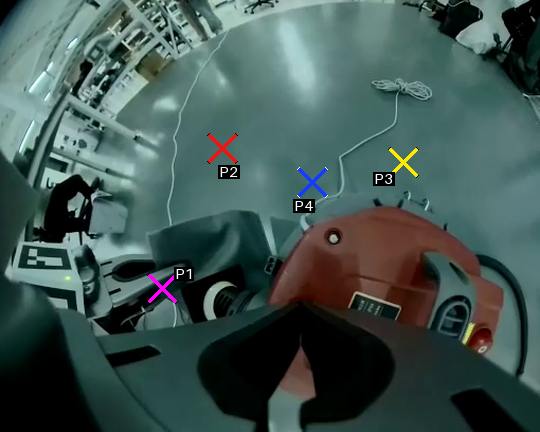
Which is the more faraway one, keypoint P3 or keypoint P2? keypoint P2
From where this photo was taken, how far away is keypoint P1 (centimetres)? ~16.4 cm
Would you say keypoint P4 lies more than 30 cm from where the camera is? yes
